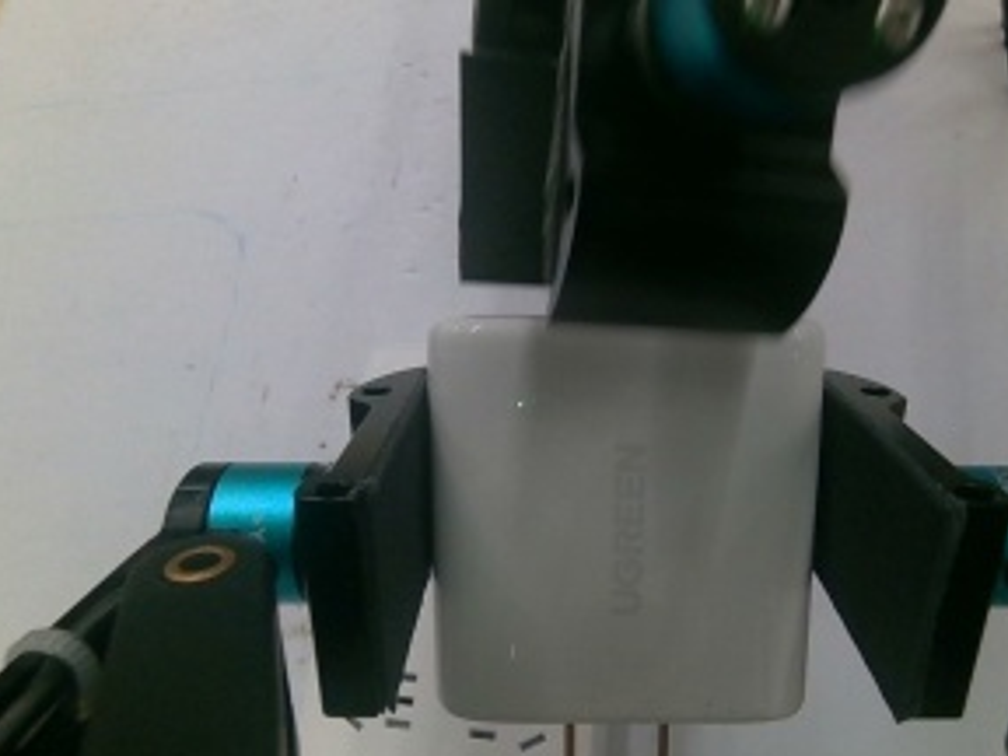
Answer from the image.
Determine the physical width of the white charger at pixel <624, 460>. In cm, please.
approximately 4.4 cm
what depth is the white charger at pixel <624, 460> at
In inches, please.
approximately 3.5 in
